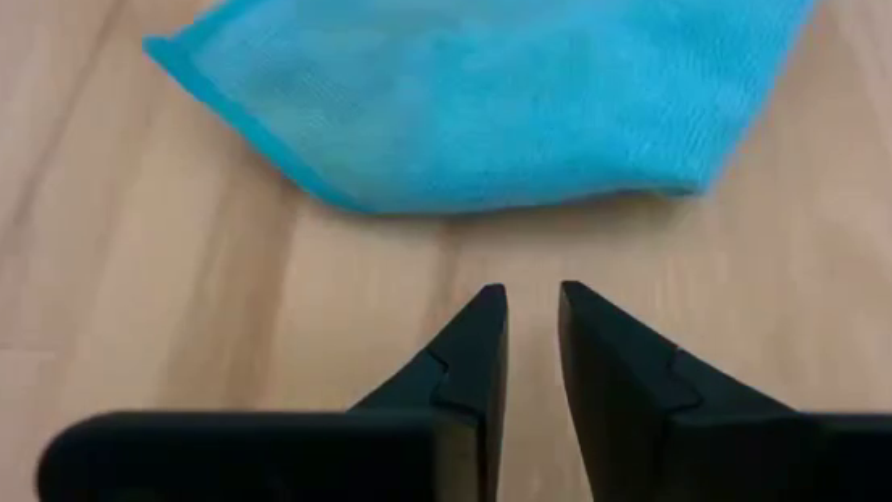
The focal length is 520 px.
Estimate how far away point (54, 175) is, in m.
0.141
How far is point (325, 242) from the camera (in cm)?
13.6
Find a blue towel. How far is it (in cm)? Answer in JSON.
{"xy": [457, 65], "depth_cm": 13.7}
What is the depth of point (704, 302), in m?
0.132
